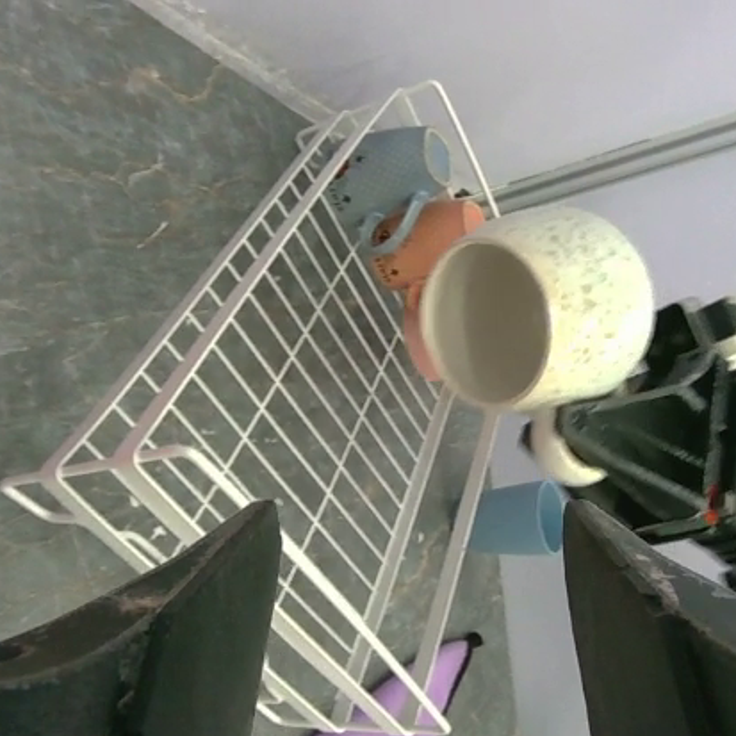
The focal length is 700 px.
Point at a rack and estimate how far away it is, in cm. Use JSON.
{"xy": [278, 389], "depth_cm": 51.1}
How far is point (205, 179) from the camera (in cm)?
49.7
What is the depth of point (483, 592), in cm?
79.6
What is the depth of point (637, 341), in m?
0.302
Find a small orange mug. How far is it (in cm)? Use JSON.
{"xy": [448, 220], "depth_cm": 56.0}
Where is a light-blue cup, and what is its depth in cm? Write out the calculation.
Pixel: (396, 170)
Edge pixels: (351, 229), (432, 129)
Apparent size = √((432 - 351)² + (229 - 129)²) = 129 px
Physical size ≈ 10.0 cm
Distance = focal length · physical size / apparent size = 700 · 10.0 / 129 = 54.3 cm
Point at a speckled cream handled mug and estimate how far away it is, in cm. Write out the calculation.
Pixel: (539, 309)
Edge pixels: (422, 336), (649, 282)
Apparent size = √((649 - 422)² + (336 - 282)²) = 233 px
Physical size ≈ 10.2 cm
Distance = focal length · physical size / apparent size = 700 · 10.2 / 233 = 30.6 cm
